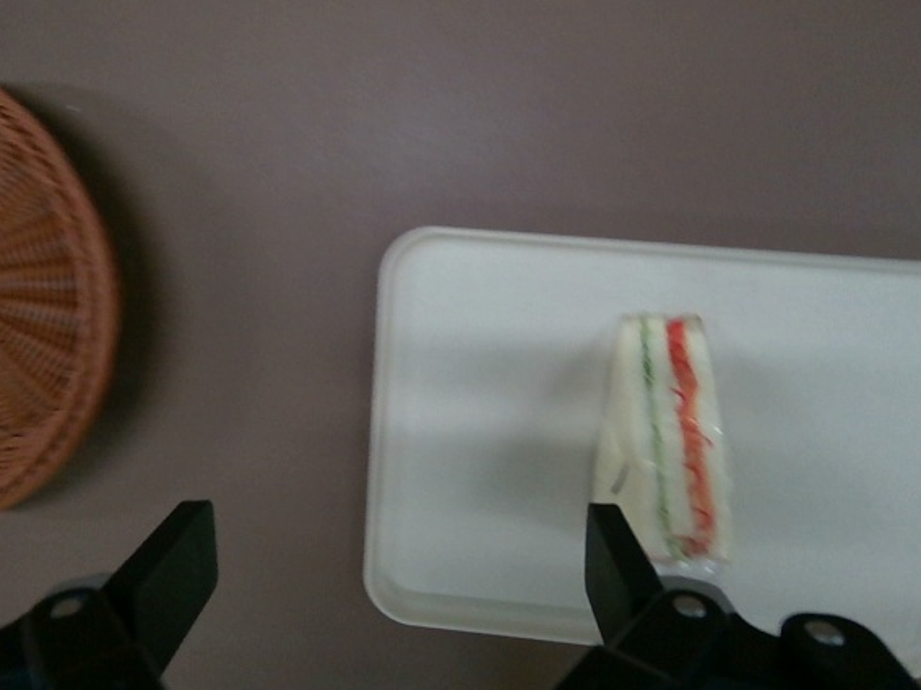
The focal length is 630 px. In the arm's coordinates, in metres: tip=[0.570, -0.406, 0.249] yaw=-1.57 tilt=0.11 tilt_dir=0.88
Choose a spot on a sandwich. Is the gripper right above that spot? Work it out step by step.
Sandwich: at (668, 455)
Spot straight below the gripper: (464, 354)
Gap right in the picture ≈ 0.118 m
Gap up in the picture ≈ -0.051 m
Picture right, in the arm's axes = (cos(yaw), sin(yaw)) = (cos(-1.57), sin(-1.57)) = (0.001, -1.000)
Picture up, in the arm's axes = (-sin(yaw), cos(yaw)) = (1.000, 0.001)
Move = gap right * picture right + gap up * picture up = 0.118 * (0.001, -1.000) + (-0.051) * (1.000, 0.001) = (-0.051, -0.118) m
Target = tip + move = (0.570, -0.406) + (-0.051, -0.118) = (0.519, -0.524) m
Distance to move = sqrt((-0.051)^2 + (-0.118)^2) = 0.129 m
Lined up (within 0.02 m)? 0.129 >= 0.02, so no
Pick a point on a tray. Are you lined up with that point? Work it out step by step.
Tray: at (481, 400)
Spot straight below the gripper: (464, 354)
Gap right in the picture ≈ 0.010 m
Gap up in the picture ≈ -0.030 m
Picture right, in the arm's axes = (cos(yaw), sin(yaw)) = (cos(-1.57), sin(-1.57)) = (0.001, -1.000)
Picture up, in the arm's axes = (-sin(yaw), cos(yaw)) = (1.000, 0.001)
Move = gap right * picture right + gap up * picture up = 0.010 * (0.001, -1.000) + (-0.030) * (1.000, 0.001) = (-0.030, -0.010) m
Target = tip + move = (0.570, -0.406) + (-0.030, -0.010) = (0.540, -0.416) m
Distance to move = sqrt((-0.030)^2 + (-0.010)^2) = 0.032 m
Lined up (within 0.02 m)? 0.032 >= 0.02, so no
